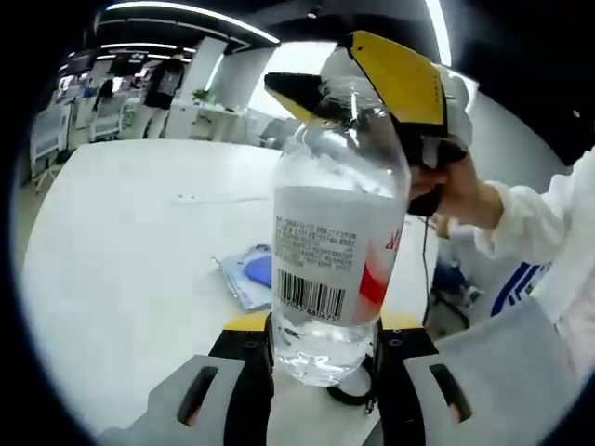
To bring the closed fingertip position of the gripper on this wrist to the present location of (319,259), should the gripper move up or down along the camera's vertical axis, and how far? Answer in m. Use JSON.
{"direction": "up", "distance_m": 0.040}

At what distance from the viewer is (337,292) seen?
69 mm

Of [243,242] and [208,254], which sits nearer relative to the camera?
[208,254]

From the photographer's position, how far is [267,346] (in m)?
0.08

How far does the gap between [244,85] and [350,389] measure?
17.579 feet

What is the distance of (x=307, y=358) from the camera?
0.280 ft

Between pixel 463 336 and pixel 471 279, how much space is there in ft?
4.83

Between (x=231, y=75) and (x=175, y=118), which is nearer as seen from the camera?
(x=175, y=118)

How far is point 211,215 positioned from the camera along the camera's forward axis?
0.41m

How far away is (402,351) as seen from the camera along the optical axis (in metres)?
0.07

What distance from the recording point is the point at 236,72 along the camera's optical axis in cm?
368.9

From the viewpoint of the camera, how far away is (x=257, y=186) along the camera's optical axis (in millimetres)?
649

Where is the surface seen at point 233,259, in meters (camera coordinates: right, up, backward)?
(-0.146, -0.053, -0.326)

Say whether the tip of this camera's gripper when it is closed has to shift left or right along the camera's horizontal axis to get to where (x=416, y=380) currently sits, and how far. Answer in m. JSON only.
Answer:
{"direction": "right", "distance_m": 0.037}

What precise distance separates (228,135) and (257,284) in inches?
137.87

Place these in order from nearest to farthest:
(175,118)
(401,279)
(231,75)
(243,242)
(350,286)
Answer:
(350,286)
(243,242)
(401,279)
(175,118)
(231,75)

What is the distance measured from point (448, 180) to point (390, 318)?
0.489 ft

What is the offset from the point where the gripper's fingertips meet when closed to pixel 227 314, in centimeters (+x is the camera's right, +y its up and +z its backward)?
(-12.7, -7.3, -12.3)

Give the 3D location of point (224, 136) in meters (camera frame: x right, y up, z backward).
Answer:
(-1.663, 1.693, -3.005)

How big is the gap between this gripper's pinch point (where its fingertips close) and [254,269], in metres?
0.23

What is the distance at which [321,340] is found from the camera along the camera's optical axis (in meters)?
0.08

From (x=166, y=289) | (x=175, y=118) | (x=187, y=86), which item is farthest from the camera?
(x=187, y=86)

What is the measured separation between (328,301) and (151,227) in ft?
1.31

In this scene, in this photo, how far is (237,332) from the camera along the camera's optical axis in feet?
0.27

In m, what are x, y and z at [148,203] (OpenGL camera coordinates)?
(-0.391, 0.062, -0.332)

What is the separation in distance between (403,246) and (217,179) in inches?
30.01

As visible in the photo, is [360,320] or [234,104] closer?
[360,320]
